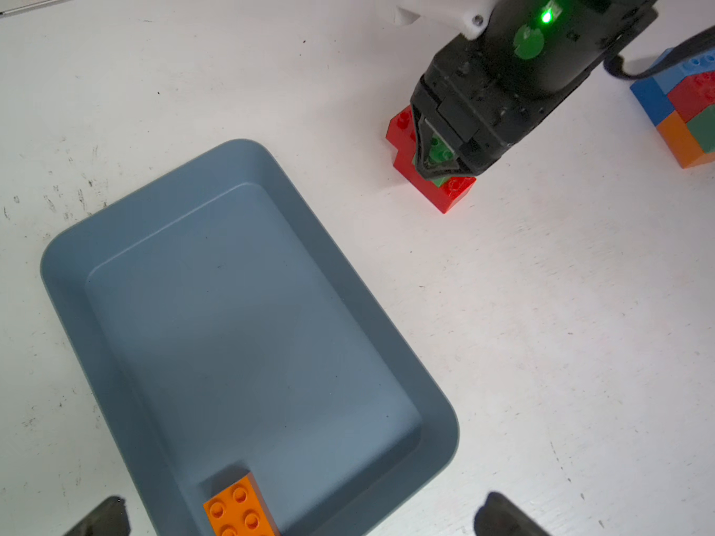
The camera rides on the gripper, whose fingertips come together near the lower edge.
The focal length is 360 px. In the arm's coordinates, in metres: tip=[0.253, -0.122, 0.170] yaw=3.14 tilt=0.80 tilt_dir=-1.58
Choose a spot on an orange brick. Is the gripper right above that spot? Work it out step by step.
Orange brick: pixel (242, 529)
Going straight down, the gripper lands at: (304, 468)
Gap right in the image ≈ -0.039 m
Gap up in the image ≈ -0.031 m
Image right, in the arm's axes = (cos(yaw), sin(yaw)) = (cos(3.14), sin(3.14)) = (-1.000, 0.002)
Image up, in the arm's axes = (-sin(yaw), cos(yaw)) = (-0.002, -1.000)
Move = gap right × image right + gap up × image up = -0.039 × (-1.000, 0.002) + (-0.031) × (-0.002, -1.000) = (0.039, 0.031) m
Target = tip + move = (0.253, -0.122) + (0.039, 0.031) = (0.292, -0.091) m
Distance to move = √(0.039² + 0.031²) = 0.050 m
Lined up (within 0.02 m)? 0.050 ≥ 0.02, so no
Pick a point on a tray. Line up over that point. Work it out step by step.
Tray: pixel (437, 421)
Going straight down, the gripper lands at: (304, 468)
Gap right in the image ≈ 0.092 m
Gap up in the image ≈ 0.028 m
Image right, in the arm's axes = (cos(yaw), sin(yaw)) = (cos(3.14), sin(3.14)) = (-1.000, 0.002)
Image up, in the arm's axes = (-sin(yaw), cos(yaw)) = (-0.002, -1.000)
Move = gap right × image right + gap up × image up = 0.092 × (-1.000, 0.002) + 0.028 × (-0.002, -1.000) = (-0.092, -0.028) m
Target = tip + move = (0.253, -0.122) + (-0.092, -0.028) = (0.161, -0.150) m
Distance to move = √((-0.092)² + (-0.028)²) = 0.096 m
Already lined up (within 0.02 m)? 0.096 ≥ 0.02, so no
